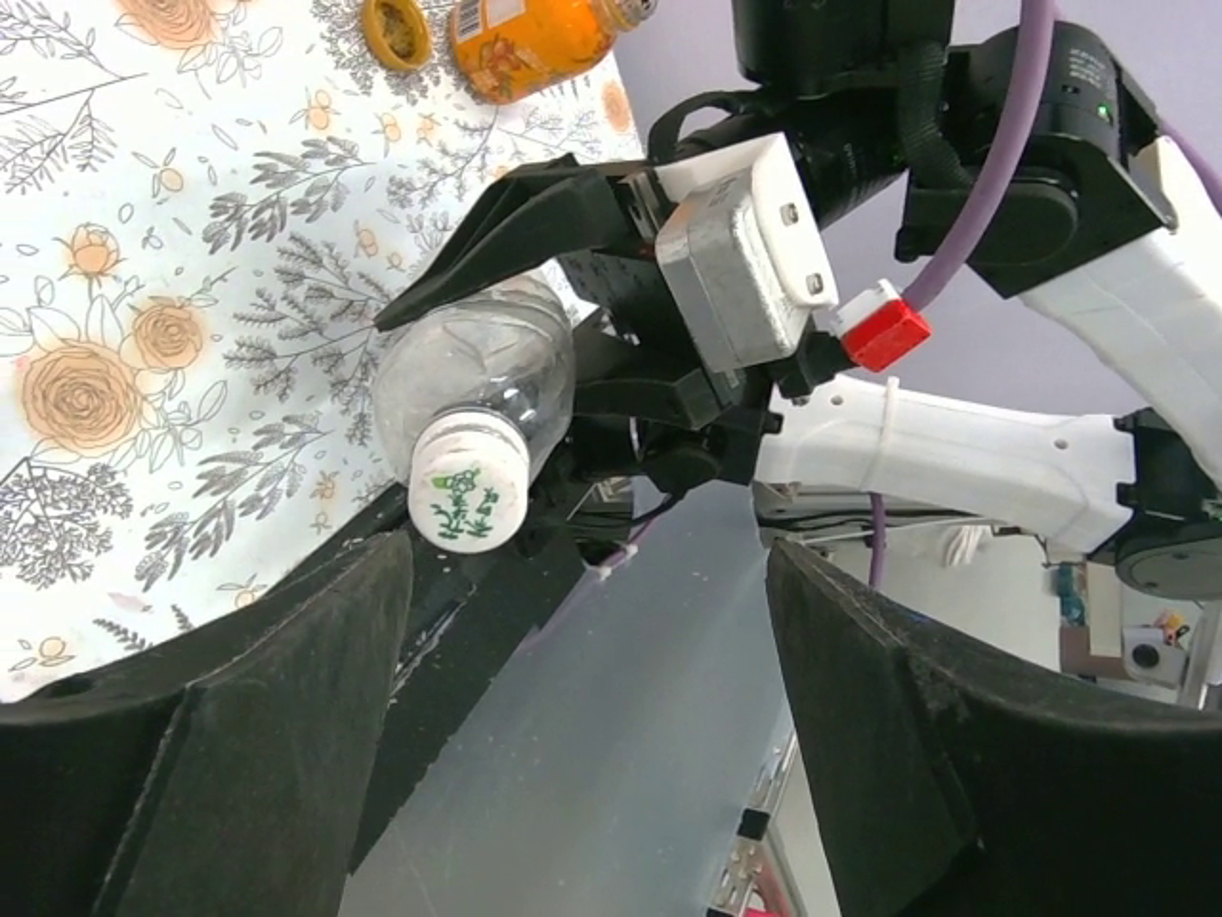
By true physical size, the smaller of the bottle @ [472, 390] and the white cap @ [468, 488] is the white cap.
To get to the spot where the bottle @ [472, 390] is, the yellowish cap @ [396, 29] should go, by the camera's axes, 2.9 inches to the right, 8.5 inches down and 7.6 inches back.
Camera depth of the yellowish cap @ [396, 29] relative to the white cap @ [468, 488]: farther.
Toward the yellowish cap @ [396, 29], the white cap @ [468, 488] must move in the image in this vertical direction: up.
